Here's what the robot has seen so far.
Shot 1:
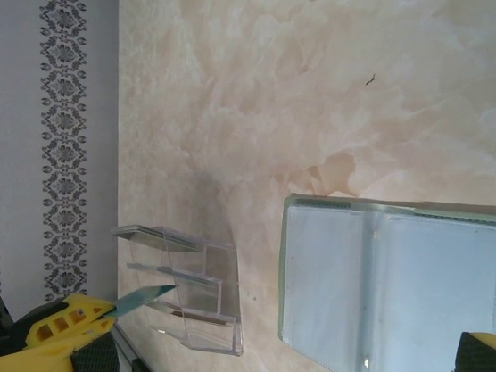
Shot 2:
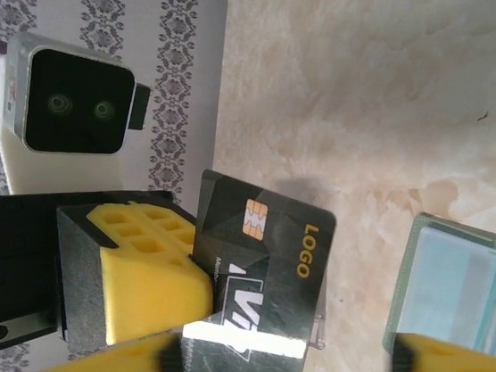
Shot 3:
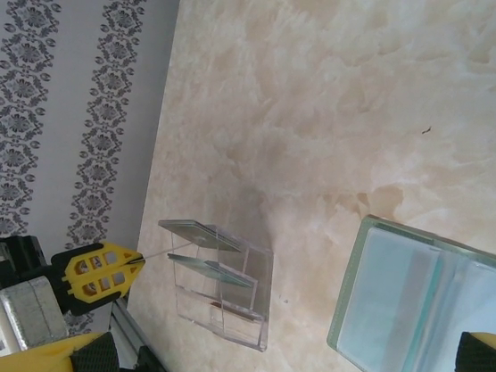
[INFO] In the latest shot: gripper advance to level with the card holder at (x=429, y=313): 0.10 meters.
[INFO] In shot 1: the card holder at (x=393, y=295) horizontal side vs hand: Right.
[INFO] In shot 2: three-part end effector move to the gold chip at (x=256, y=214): Left by 0.01 meters; up by 0.03 meters; forward by 0.03 meters.
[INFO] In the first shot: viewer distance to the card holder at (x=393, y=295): 0.18 meters.
